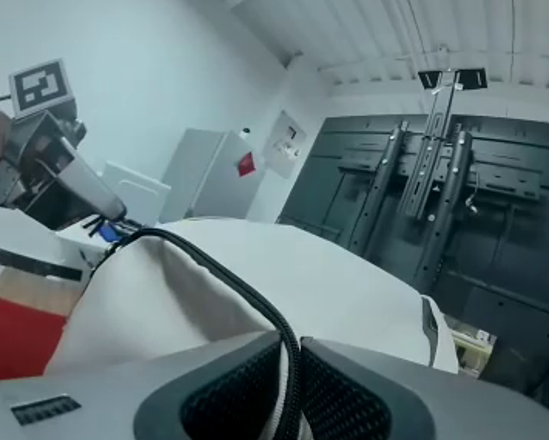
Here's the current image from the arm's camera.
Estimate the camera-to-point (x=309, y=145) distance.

2.83m.

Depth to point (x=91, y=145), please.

1.62m.

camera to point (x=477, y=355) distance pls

1.65m.

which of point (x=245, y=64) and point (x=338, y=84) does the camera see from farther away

Point (x=338, y=84).

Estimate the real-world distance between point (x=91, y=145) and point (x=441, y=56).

3.20m.

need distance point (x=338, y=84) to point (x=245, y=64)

1.30m.

